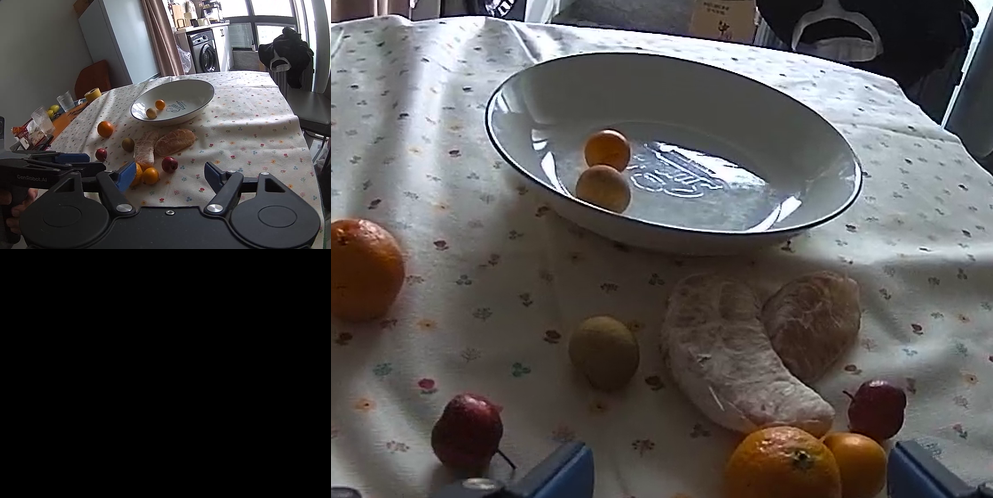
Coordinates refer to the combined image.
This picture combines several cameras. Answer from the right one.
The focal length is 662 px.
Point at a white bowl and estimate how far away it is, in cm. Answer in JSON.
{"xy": [805, 137], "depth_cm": 40.4}
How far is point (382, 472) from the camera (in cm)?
19.2
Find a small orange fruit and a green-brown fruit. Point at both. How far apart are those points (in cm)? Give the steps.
Small orange fruit: pixel (855, 464), depth: about 22.9 cm
Green-brown fruit: pixel (603, 351), depth: about 24.2 cm
Gap across the image: about 10.0 cm
Depth gap = 24.2 - 22.9 = 1.3 cm
Distance = sqrt(gap across the image^2 + depth gap^2) = sqrt(10.0^2 + 1.3^2) = 10.1 cm
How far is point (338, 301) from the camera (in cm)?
22.4
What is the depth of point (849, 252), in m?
0.37
